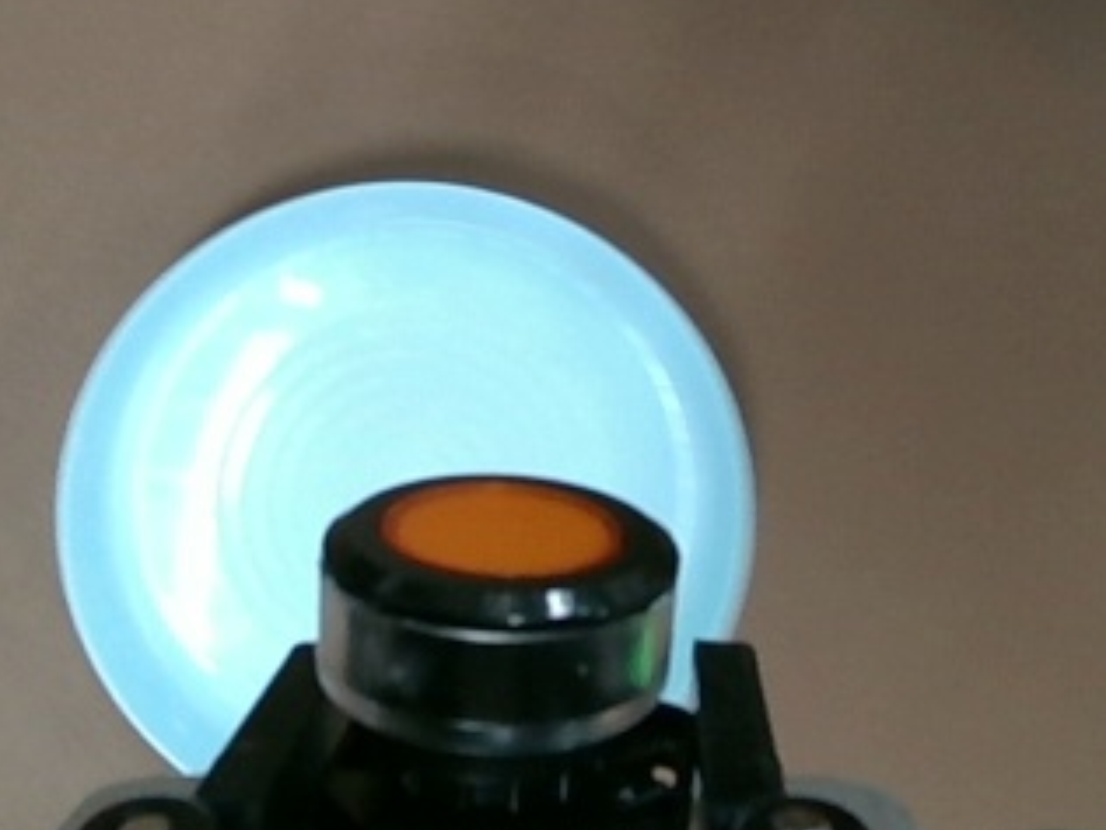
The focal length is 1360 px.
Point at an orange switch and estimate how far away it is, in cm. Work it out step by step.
Location: (498, 607)
Opposite edges: (320, 618), (673, 618)
Size in the image = 673 − 320 = 353 px
Actual size ≈ 3.4 cm
Depth = focal length × actual size ÷ size in the image = 1360 × 3.4 ÷ 353 = 13.1 cm
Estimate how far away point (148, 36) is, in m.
0.364
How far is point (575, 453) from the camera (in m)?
0.384
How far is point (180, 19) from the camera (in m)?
0.364
